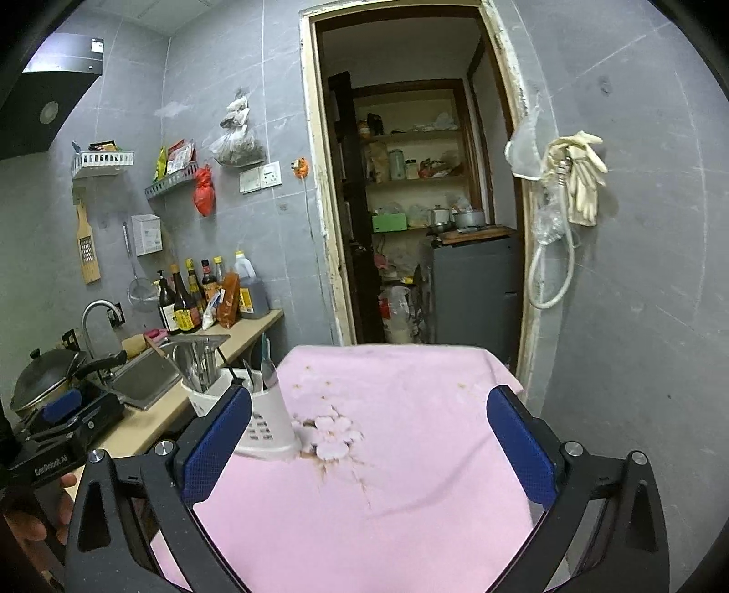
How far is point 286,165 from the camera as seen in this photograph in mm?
840

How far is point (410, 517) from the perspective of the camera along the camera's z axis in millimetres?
259

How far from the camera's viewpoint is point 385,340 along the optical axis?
1.964 m

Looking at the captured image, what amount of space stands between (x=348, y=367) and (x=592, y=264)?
0.742 meters

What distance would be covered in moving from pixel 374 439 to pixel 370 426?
0.097 ft

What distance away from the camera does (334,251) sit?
937 mm

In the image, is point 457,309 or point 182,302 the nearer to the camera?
point 182,302

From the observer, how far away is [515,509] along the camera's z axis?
0.764 feet

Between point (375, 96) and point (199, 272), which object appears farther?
point (375, 96)

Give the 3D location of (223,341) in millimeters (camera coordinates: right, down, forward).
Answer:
(-447, 104, 792)

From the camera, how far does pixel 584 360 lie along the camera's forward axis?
67.8cm

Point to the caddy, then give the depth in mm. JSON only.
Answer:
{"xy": [267, 429], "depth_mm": 351}

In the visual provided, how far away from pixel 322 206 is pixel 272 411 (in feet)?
2.360

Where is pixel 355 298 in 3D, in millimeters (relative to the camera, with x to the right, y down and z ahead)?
(-45, -38, 1115)

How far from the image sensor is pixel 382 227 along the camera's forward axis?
1.974m

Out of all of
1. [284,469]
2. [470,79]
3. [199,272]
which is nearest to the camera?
[284,469]

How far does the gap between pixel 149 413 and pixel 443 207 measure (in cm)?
217.4

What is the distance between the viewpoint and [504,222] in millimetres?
1527
